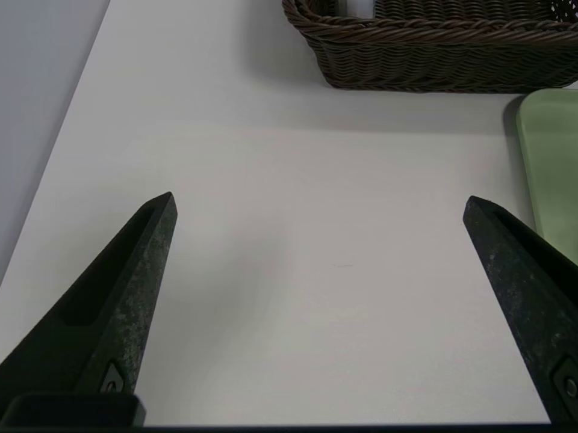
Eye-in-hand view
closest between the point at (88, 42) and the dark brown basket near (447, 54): dark brown basket near (447, 54)
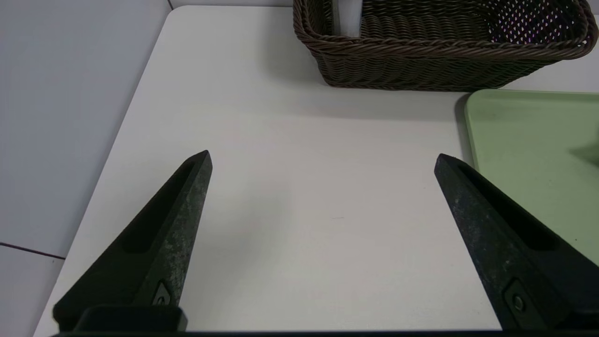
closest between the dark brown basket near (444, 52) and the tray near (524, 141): dark brown basket
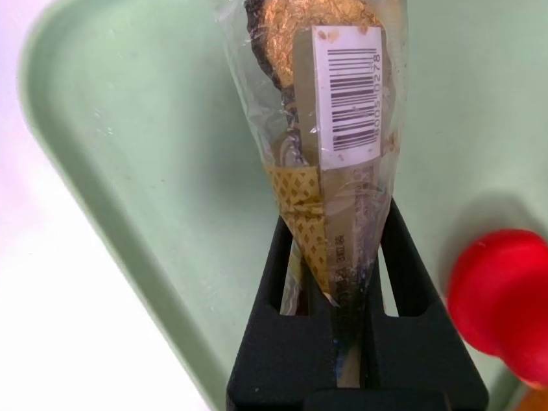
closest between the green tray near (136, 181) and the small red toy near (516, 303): small red toy
